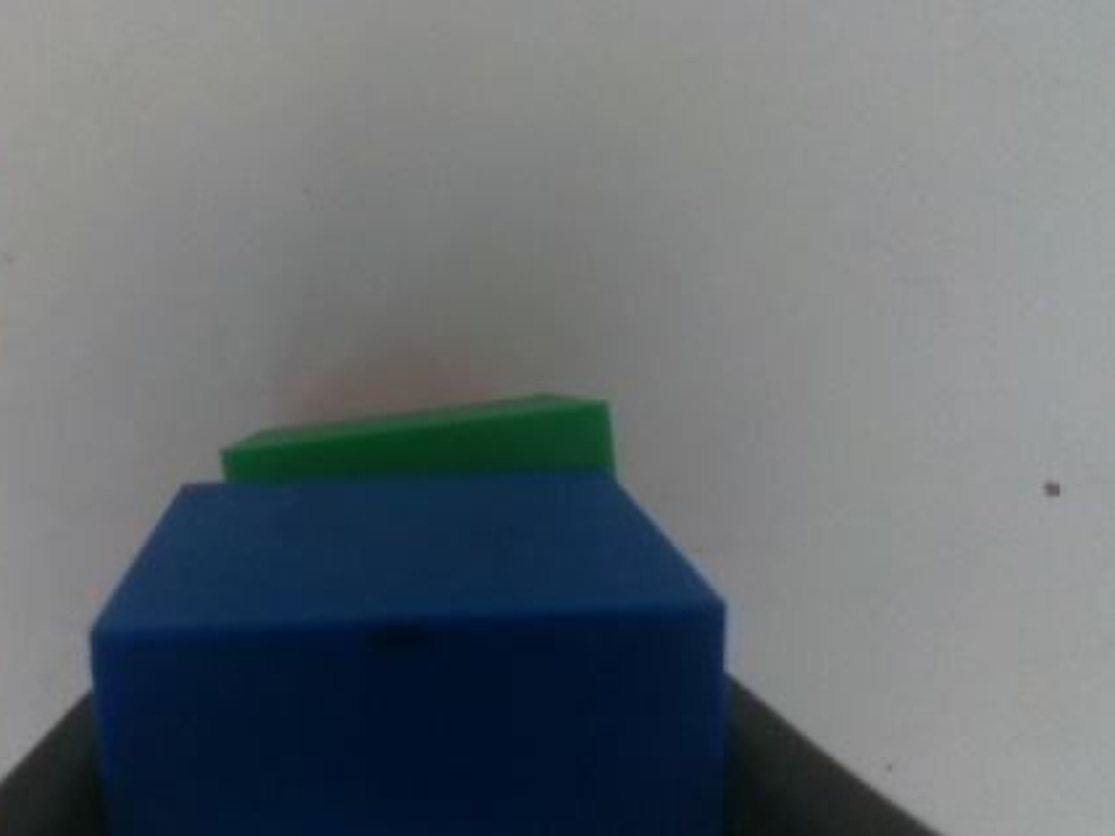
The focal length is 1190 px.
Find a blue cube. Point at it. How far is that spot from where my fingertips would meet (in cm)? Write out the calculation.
Where the fingertips would meet: pixel (425, 783), depth ≈ 11.9 cm
Blue cube: pixel (414, 653), depth ≈ 10.8 cm
Ahead = object depth − fingertip depth = 10.8 − 11.9 = -1.1 cm
Right of the fingertips ≈ -0.1 cm
Down from the fingertips ≈ -1.5 cm
Straight-line distance = √(ahead² + right² + down²) = √((-1.1)² + (-0.1)² + (-1.5)²) = 1.9 cm
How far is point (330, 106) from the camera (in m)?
0.246
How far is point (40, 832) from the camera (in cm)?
9.2
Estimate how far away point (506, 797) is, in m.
0.106
